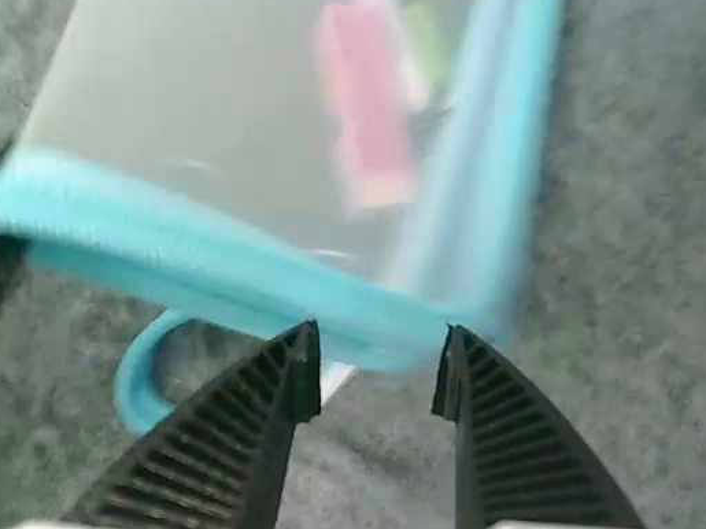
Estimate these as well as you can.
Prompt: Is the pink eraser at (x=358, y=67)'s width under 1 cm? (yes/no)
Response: no

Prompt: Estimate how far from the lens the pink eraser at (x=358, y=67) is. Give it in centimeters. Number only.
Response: 22.8

